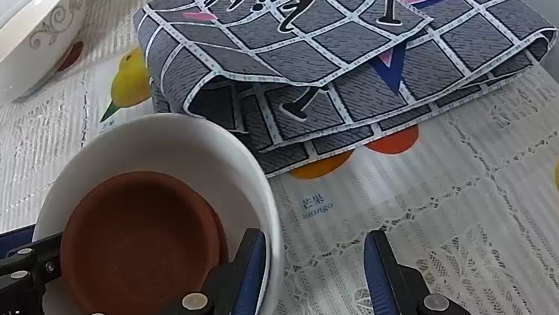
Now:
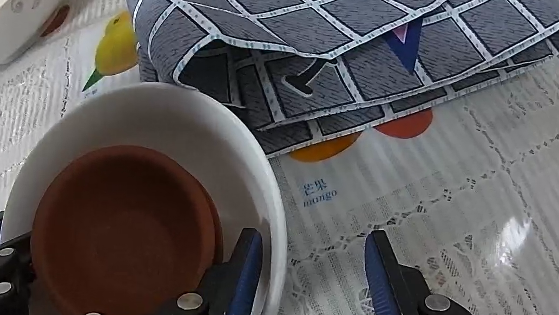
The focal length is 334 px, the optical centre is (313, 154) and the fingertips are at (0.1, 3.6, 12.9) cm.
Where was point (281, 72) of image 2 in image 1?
[278, 101]
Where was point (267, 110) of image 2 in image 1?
[267, 134]
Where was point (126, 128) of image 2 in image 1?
[141, 156]
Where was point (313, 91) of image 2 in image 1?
[307, 115]
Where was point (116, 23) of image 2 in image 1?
[129, 59]
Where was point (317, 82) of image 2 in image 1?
[311, 108]
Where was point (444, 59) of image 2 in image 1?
[426, 78]
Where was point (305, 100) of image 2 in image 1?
[300, 124]
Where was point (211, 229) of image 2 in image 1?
[216, 241]
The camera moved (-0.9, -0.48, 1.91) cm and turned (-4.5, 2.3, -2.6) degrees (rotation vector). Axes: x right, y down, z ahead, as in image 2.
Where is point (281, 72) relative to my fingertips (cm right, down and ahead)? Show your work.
Match in image 1: (278, 101)
Lens distortion: small
With the camera's turn undone = (278, 101) rotated by (4.5, -2.3, 2.6) degrees = (267, 71)
Shift in x = 267 - 281 = -14 px
Pixels from centre = 267 - 313 = -46 px
Depth = (focal length * move right - pixels from centre * move ahead) / shift = (334 * (-0.9) - (-46) * 1.91) / (-14) = (-300.6 - (-87.86)) / (-14) = -212.74 / (-14) = 15.2 cm
Right of the camera = (x - centre x) * depth / focal length = (281 - 313) * 15.2 / 334 = -1.5 cm
Down from the camera = (y - centre y) * depth / focal length = (72 - 154) * 15.2 / 334 = -3.7 cm
Offset = (right, down, depth) - fingertips = (-1.5, -3.7, 15.2) - (0.1, 3.6, 12.9) = (-1.6, -7.3, 2.3) cm
Between the fingers? no
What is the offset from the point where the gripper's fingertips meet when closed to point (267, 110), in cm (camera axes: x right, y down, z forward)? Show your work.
Match in image 1: (267, 134)
Lens distortion: small
With the camera's turn undone = (267, 134) rotated by (4.5, -2.3, 2.6) degrees = (254, 105)
Shift in x = 254 - 267 = -13 px
Pixels from centre = 254 - 313 = -59 px
Depth = (focal length * move right - pixels from centre * move ahead) / shift = (334 * (-0.9) - (-59) * 1.91) / (-13) = (-300.6 - (-112.69)) / (-13) = -187.91 / (-13) = 14.5 cm
Right of the camera = (x - centre x) * depth / focal length = (267 - 313) * 14.5 / 334 = -2.0 cm
Down from the camera = (y - centre y) * depth / focal length = (110 - 154) * 14.5 / 334 = -1.9 cm
Offset = (right, down, depth) - fingertips = (-2.0, -1.9, 14.5) - (0.1, 3.6, 12.9) = (-2.1, -5.5, 1.6) cm
Between the fingers? no
